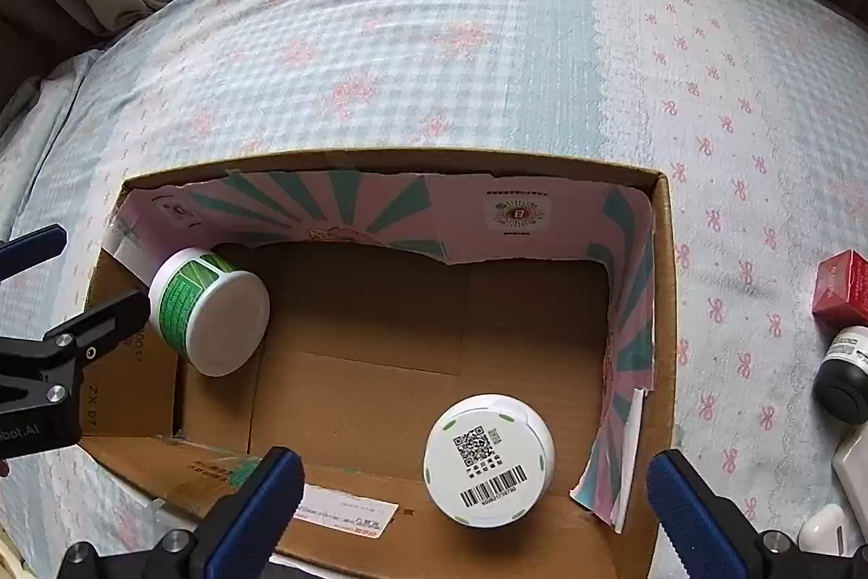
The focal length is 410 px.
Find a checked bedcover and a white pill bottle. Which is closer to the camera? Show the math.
Checked bedcover: at (472, 48), depth: about 25.8 cm
White pill bottle: at (489, 468), depth: about 11.5 cm
Depths: 11.5 < 25.8
Closer to the camera: white pill bottle
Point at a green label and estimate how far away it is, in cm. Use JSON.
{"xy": [181, 305], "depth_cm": 17.7}
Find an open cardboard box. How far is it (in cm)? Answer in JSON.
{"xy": [665, 308], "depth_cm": 12.4}
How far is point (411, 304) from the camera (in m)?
0.226
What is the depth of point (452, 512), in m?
0.114
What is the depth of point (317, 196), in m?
0.180
